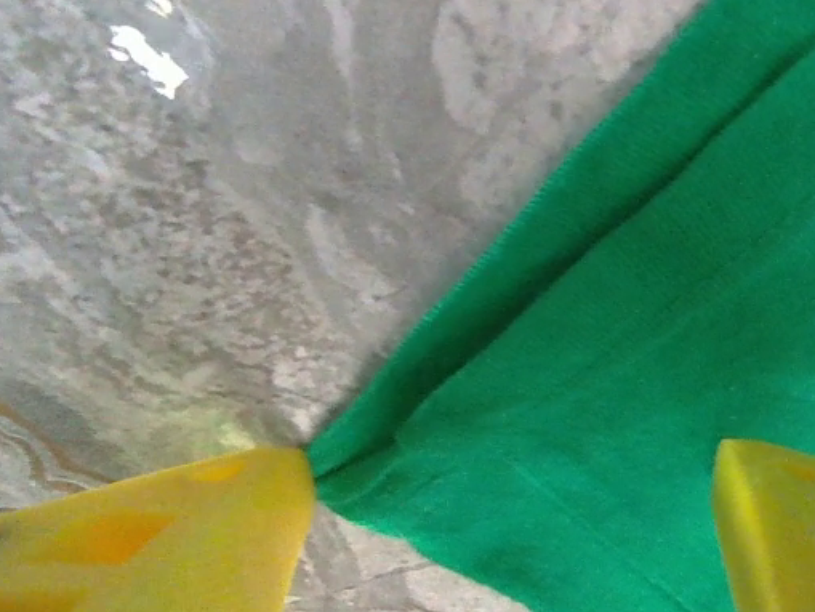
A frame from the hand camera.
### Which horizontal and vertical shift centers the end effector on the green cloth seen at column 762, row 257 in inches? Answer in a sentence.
Shift 1.2 in to the right and 1.4 in up.

